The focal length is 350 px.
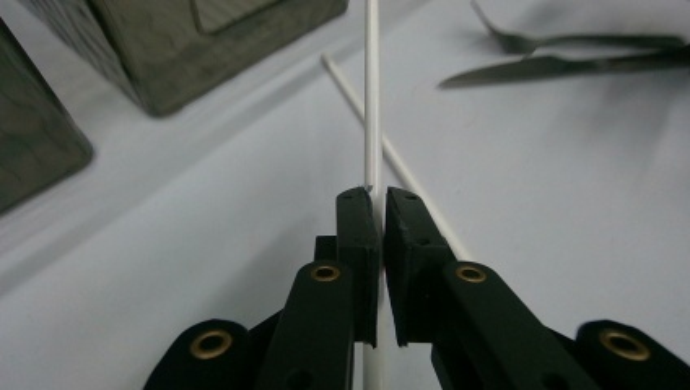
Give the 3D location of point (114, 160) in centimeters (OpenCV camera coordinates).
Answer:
(-10.8, -1.7, 16.4)

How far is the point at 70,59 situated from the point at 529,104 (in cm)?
26.5

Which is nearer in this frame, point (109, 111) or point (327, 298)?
point (327, 298)

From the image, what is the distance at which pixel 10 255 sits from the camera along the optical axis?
13.7 cm

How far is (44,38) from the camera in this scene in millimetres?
196

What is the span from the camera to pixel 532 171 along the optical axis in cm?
19.0

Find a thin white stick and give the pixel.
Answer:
[371, 98]

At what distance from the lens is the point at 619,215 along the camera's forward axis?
0.18 metres

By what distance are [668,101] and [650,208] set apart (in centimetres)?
9.9

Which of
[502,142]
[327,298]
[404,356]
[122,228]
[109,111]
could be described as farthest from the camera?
[502,142]

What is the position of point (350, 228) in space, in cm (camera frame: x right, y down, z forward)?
(0.1, 0.8, 8.4)

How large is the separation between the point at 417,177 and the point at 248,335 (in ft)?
0.45

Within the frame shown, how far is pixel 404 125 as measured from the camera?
19.6 centimetres

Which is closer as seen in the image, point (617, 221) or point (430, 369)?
point (430, 369)

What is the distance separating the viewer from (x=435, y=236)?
0.263 ft

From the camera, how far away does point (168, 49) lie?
0.15 metres

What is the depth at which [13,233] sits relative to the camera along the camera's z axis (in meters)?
0.14

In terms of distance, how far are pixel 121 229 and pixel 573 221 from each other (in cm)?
21.1
